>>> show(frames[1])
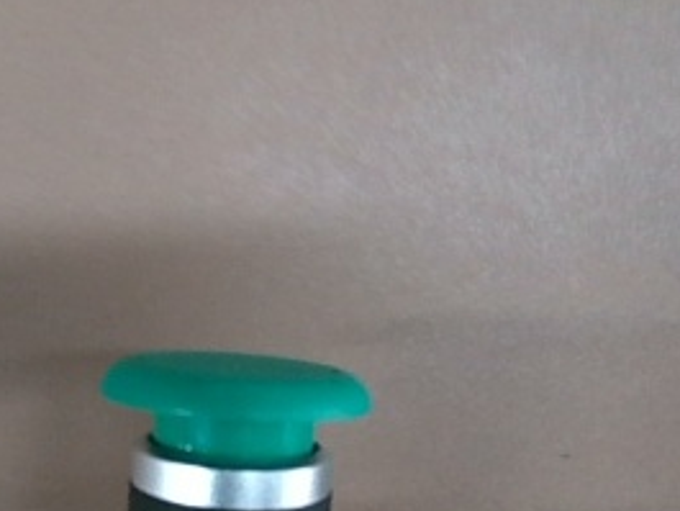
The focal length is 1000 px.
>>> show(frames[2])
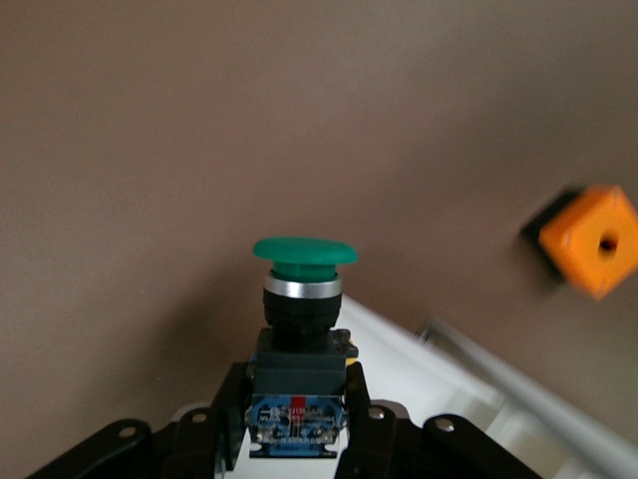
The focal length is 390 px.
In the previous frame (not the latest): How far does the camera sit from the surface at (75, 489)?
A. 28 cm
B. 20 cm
B
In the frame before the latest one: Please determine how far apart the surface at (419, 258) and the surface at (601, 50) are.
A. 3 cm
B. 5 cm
B
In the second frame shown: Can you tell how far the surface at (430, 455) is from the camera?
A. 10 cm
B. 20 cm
A
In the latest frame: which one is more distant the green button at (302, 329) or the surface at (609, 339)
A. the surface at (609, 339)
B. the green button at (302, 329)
A
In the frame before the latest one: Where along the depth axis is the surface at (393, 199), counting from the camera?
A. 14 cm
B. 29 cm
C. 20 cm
C
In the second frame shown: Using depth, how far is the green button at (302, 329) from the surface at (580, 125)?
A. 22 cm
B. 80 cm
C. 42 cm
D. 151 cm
C
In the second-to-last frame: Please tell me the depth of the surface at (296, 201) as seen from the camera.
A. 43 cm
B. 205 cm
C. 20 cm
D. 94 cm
C
